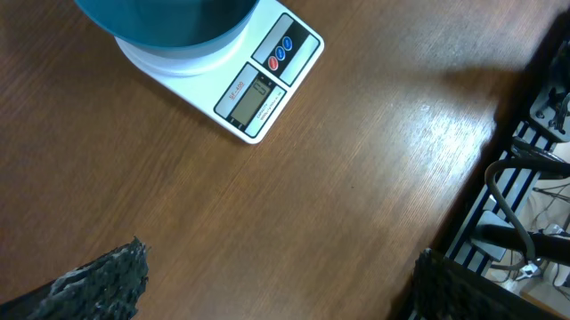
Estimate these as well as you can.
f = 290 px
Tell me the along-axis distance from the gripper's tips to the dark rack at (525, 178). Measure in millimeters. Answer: Approx. 249 millimeters.
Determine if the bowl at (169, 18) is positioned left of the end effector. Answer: Yes.
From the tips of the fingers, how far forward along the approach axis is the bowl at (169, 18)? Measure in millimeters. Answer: Approx. 257 millimeters.
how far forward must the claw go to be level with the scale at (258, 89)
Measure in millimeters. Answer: Approx. 255 millimeters.
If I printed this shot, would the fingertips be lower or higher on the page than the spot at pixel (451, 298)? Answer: The fingertips are higher in the shot.
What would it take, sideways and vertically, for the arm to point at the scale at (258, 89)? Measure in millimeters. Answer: Left 30 millimeters; up 1 millimeter.
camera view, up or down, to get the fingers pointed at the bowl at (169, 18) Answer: Up.
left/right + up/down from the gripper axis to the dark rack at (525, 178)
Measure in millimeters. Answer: It's 308 millimeters right and 109 millimeters down.
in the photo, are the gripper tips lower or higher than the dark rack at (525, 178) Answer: In the photo, the gripper tips appear lower than the dark rack at (525, 178).
